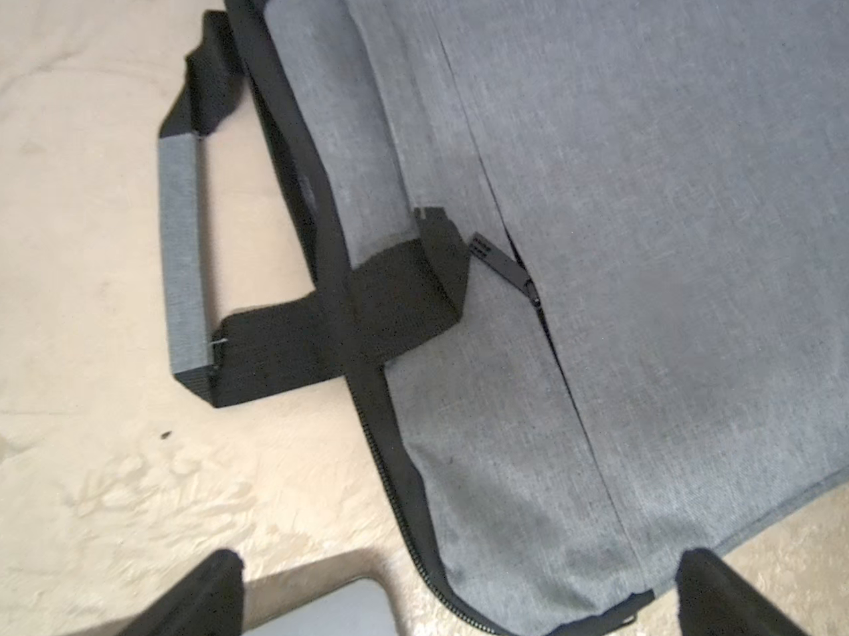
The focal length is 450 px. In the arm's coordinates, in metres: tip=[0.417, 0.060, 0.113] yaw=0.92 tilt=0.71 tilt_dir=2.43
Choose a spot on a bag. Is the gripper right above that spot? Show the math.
Bag: pixel (761, 277)
Going straight down, the gripper lands at: (454, 528)
Offset right in the picture ≈ 0.127 m
Offset up in the picture ≈ 0.092 m
Picture right, in the arm's axes = (cos(yaw), sin(yaw)) = (cos(0.92), sin(0.92)) = (0.606, 0.796)
Picture up, in the arm's axes = (-sin(yaw), cos(yaw)) = (-0.796, 0.606)
Move = offset right × picture right + offset up × picture up = 0.127 × (0.606, 0.796) + 0.092 × (-0.796, 0.606) = (0.004, 0.157) m
Target = tip + move = (0.417, 0.060) + (0.004, 0.157) = (0.421, 0.217) m
Distance to move = √(0.004² + 0.157²) = 0.157 m
Lined up (within 0.02 m)? 0.157 ≥ 0.02, so no
